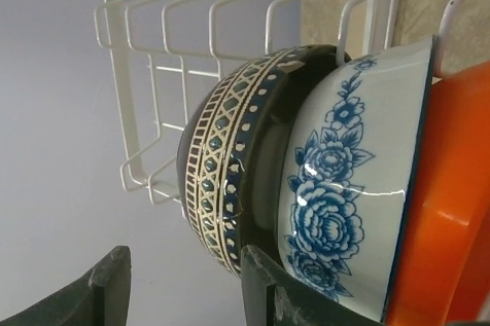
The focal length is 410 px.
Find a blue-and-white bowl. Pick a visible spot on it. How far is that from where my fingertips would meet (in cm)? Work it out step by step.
Where the fingertips would meet: pixel (184, 253), depth: about 15.0 cm
Blue-and-white bowl: pixel (353, 142), depth: about 12.0 cm
Ahead = object depth - fingertip depth = 12.0 - 15.0 = -3.0 cm
Right of the fingertips: about 5.1 cm
Down from the fingertips: about -3.6 cm
Straight-line distance = sqrt(ahead^2 + right^2 + down^2) = sqrt((-3.0)^2 + 5.1^2 + (-3.6)^2) = 6.9 cm
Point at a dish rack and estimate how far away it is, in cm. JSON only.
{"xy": [115, 25], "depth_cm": 30.9}
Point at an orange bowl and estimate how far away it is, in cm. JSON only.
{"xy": [456, 243], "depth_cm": 10.2}
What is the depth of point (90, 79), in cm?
52.9
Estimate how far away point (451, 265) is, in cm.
10.4
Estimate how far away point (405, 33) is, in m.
0.274
